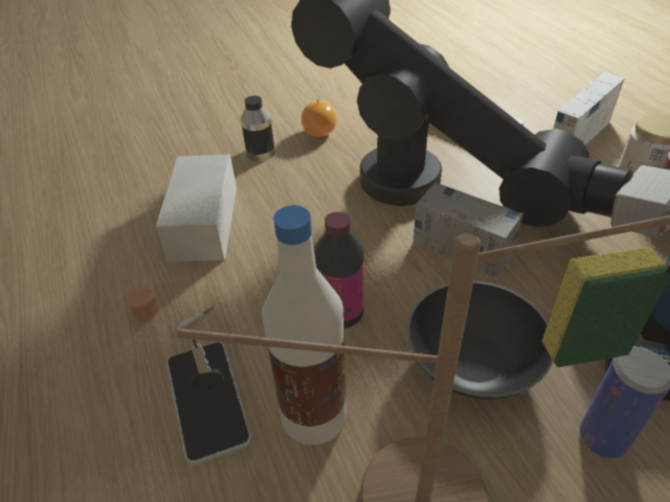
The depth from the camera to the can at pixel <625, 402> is 54.9 cm.
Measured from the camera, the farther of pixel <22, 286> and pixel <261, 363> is pixel <22, 286>.
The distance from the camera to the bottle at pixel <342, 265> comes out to 68.0 cm.
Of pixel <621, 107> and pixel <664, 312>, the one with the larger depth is pixel <621, 107>.
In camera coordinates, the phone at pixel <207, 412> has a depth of 66.6 cm.
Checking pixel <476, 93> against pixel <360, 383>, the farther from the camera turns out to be pixel <476, 93>.
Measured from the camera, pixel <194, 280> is 83.1 cm away.
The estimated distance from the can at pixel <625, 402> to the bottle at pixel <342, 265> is 32.4 cm.
